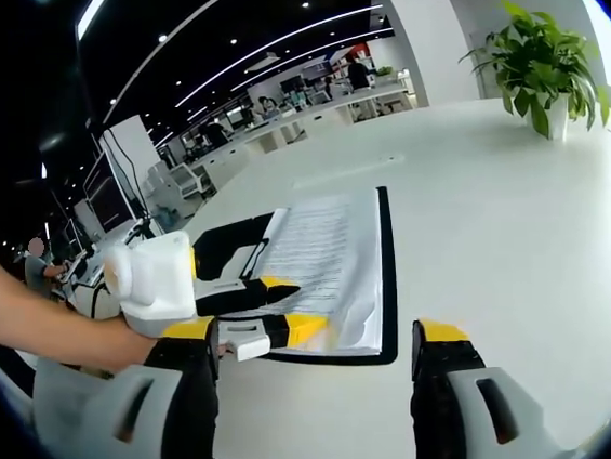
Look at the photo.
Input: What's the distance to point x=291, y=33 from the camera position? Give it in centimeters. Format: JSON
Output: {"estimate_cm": 360.7}
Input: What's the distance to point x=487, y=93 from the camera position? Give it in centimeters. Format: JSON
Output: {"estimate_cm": 207.2}
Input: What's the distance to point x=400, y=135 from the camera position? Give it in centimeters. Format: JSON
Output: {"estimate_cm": 62.4}
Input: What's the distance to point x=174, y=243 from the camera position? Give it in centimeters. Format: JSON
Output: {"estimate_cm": 15.7}
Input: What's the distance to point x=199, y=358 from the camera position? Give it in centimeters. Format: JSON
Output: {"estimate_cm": 9.5}
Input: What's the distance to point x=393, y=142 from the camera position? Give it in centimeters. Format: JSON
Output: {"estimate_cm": 60.1}
